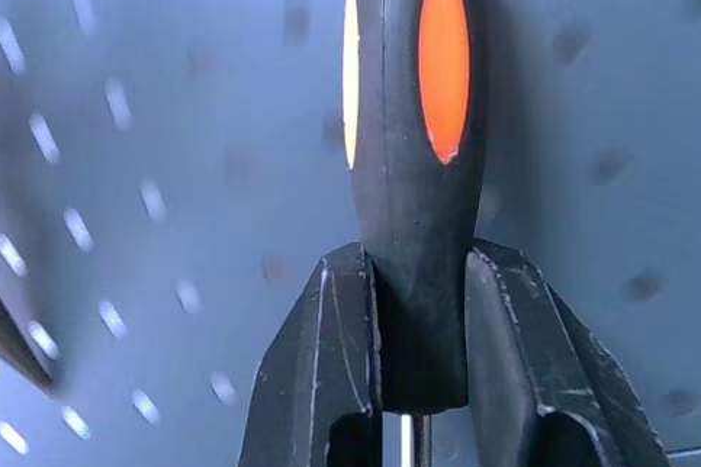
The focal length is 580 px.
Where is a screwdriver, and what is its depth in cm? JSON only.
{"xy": [414, 74], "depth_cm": 8.0}
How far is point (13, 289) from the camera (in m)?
0.13
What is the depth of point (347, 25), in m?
0.09
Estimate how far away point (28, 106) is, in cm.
12.4
